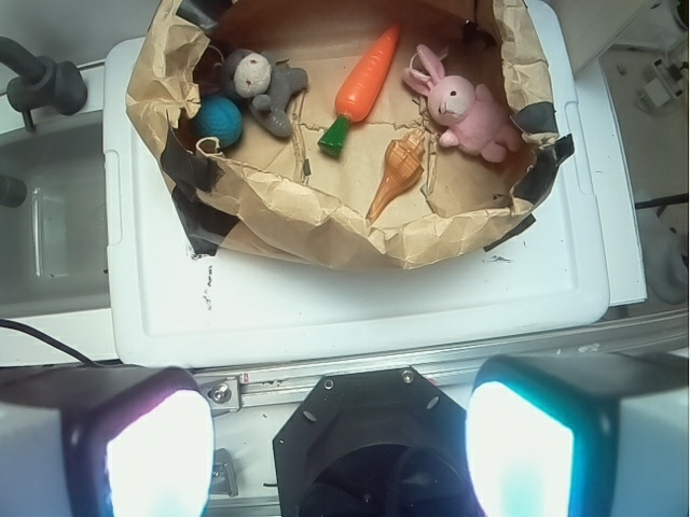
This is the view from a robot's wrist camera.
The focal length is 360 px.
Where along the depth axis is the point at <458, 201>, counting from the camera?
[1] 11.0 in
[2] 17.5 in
1

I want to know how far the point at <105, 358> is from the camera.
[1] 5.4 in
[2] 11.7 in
2

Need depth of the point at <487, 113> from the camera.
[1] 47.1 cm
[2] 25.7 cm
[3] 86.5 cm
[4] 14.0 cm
2

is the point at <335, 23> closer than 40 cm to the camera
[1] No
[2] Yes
2

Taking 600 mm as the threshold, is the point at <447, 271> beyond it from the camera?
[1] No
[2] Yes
1

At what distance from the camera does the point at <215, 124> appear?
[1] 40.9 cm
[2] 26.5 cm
2

